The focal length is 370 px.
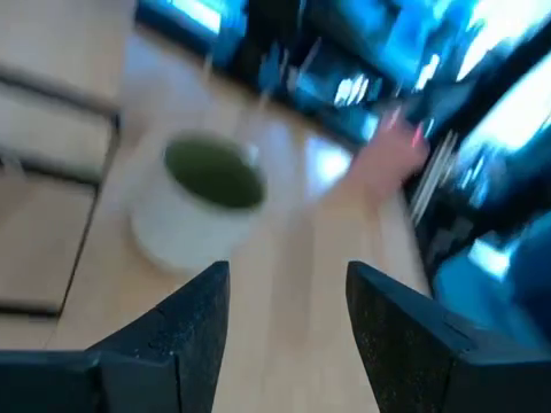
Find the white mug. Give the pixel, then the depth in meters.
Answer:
(194, 201), 0.273 meters

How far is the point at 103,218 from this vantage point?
327 mm

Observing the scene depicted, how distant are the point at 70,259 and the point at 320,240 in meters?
0.292

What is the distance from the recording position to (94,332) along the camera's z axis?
0.860ft

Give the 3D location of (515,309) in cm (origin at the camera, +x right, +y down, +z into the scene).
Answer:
(153.6, 66.0, 245.4)

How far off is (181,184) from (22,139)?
0.209 meters

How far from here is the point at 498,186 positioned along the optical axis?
0.797 metres

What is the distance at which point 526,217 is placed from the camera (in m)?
0.773

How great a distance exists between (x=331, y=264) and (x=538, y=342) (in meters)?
2.416

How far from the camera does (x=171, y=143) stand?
300mm

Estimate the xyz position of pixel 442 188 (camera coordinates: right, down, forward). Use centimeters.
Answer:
(32.7, -3.5, 75.0)

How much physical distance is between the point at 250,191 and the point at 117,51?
155mm

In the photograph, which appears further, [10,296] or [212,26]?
[212,26]

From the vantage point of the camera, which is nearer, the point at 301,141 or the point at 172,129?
the point at 172,129

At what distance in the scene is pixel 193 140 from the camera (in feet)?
1.065

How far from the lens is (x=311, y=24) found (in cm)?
103.1

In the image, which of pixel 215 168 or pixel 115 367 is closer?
pixel 115 367

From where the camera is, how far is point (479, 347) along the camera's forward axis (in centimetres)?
6.1
